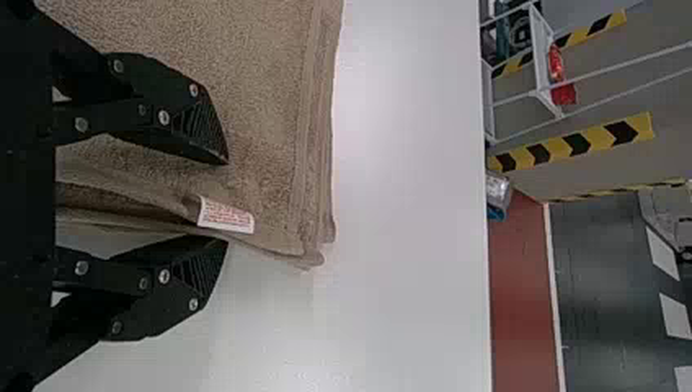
sensor-to-white tag at pixel <226, 216> distance: 189 millimeters.
the towel at pixel <245, 98> depth estimate: 223 millimeters.
the spot at <320, 44> z-depth: 268 millimeters.
excess range of the spot at <558, 136> relative to the spot at <333, 51>: 1604 millimeters.
the spot at <237, 244>/the spot at <521, 250> closer to camera: The spot at <237, 244>.
farther from camera (the spot at <100, 244> vs the spot at <340, 345>): The spot at <340, 345>.
